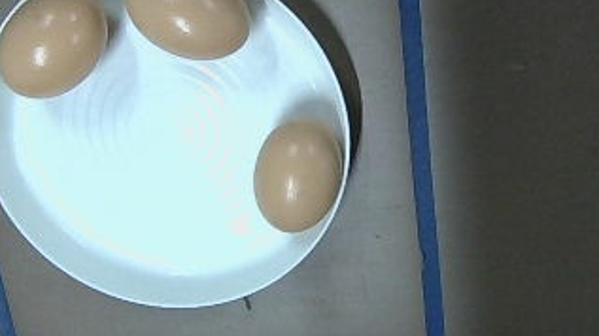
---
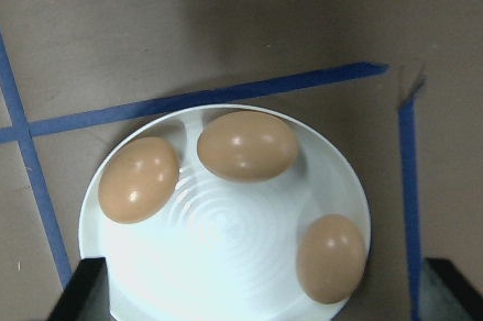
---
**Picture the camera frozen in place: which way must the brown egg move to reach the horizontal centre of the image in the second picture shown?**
right

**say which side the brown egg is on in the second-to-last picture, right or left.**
left

